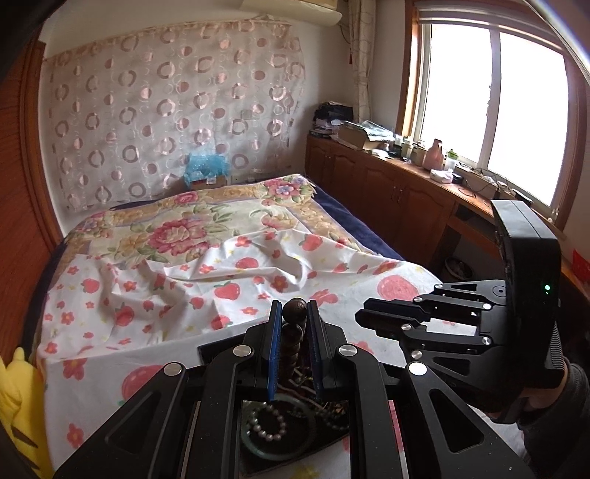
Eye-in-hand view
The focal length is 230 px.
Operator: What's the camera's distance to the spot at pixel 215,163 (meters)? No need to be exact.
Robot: approx. 1.73 m
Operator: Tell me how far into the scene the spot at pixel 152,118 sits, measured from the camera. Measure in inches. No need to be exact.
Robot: approx. 50 in
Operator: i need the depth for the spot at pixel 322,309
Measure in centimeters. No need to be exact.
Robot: approx. 31 cm
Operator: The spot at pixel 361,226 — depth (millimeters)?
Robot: approx. 1074 mm
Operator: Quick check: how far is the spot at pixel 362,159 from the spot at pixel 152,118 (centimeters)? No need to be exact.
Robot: approx. 167 cm
